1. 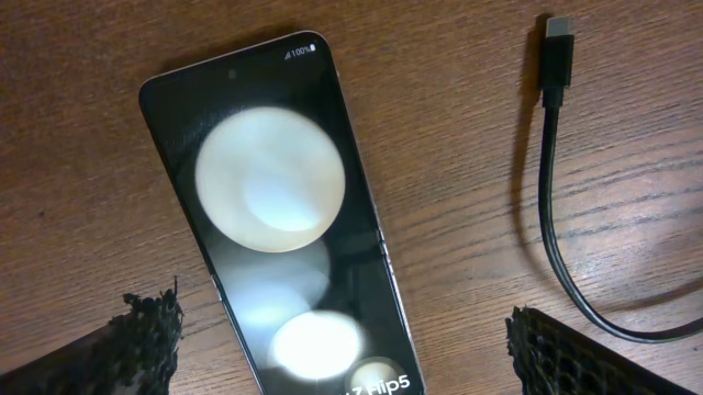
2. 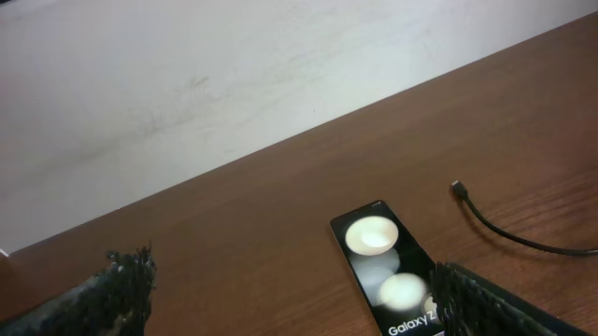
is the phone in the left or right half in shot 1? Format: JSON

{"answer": "left"}

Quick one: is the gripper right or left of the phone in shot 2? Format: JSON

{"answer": "left"}

